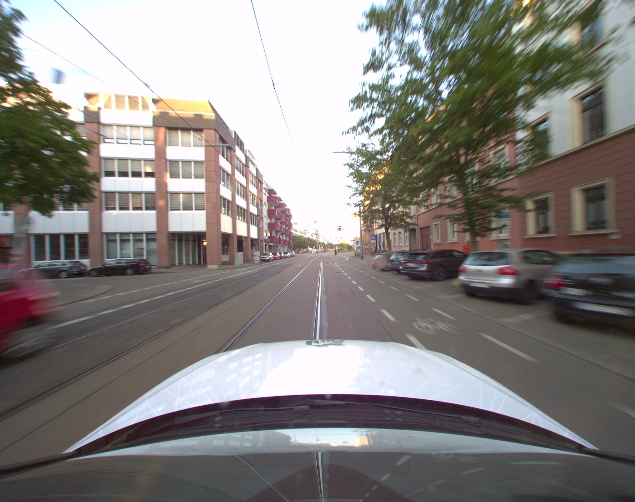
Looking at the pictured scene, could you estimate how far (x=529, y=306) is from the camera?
602cm

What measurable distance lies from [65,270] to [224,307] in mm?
3267

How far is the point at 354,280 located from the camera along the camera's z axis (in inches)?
486

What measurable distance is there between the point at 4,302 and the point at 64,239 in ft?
94.4

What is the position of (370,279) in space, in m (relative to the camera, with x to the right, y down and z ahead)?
(2.64, 1.57, 12.81)

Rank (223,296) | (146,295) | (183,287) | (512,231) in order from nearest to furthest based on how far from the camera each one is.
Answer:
1. (223,296)
2. (146,295)
3. (183,287)
4. (512,231)

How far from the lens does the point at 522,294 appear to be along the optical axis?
6.13m

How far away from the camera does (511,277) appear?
6177 mm

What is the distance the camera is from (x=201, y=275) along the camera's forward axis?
659 inches

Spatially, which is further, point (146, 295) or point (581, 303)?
point (146, 295)

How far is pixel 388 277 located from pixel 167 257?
73.4 feet

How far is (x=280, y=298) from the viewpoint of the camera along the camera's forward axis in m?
7.62

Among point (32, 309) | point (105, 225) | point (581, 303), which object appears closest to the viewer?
point (32, 309)

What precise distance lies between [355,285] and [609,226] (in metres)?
9.49

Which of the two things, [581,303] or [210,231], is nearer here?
[581,303]

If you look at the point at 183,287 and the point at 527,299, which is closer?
the point at 527,299

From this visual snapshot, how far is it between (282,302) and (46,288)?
186 inches

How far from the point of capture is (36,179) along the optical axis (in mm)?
11887

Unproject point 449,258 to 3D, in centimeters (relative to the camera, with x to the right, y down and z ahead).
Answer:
(616, 45, 1150)

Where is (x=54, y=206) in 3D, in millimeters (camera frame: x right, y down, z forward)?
(-16132, -2549, 14312)

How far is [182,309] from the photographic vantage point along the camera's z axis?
6475 mm

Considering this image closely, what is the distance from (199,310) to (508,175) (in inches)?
411

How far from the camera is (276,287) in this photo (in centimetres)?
1006
